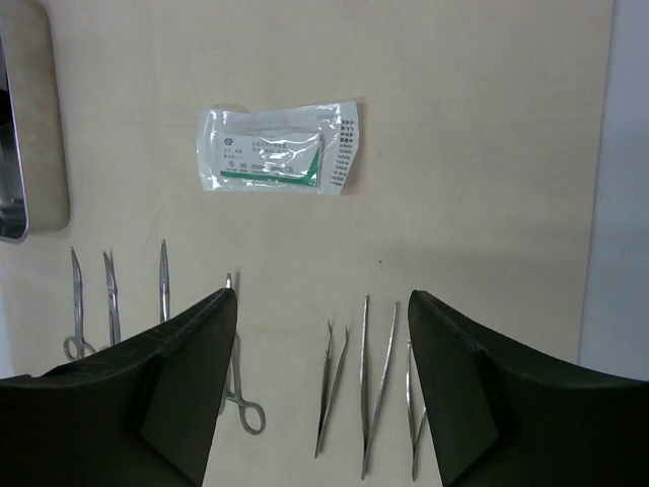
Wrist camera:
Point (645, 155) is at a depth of 19 cm.
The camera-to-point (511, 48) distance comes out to 20 cm.
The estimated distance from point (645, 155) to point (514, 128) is 6 cm.
